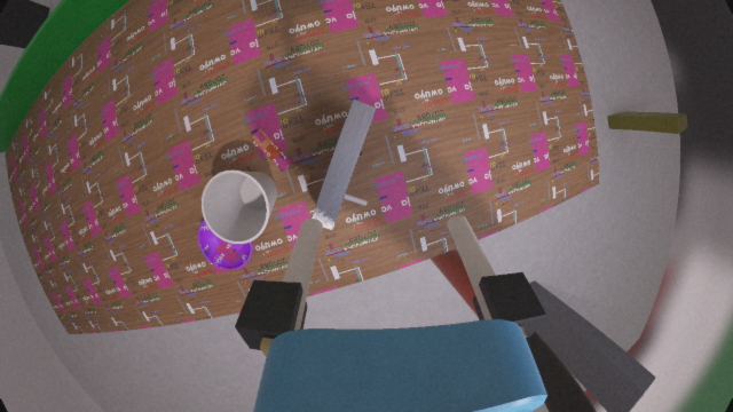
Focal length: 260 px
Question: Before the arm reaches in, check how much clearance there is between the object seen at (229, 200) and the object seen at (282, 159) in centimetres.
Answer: Approximately 2.0 cm

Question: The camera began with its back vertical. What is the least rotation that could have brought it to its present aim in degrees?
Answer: Approximately 75 deg

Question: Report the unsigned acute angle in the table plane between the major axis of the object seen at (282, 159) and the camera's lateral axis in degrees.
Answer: Approximately 49 deg

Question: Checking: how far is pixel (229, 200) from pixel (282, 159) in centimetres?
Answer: Approximately 9.7 cm

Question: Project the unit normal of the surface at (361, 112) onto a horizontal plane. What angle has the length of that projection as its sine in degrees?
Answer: Approximately 0 deg

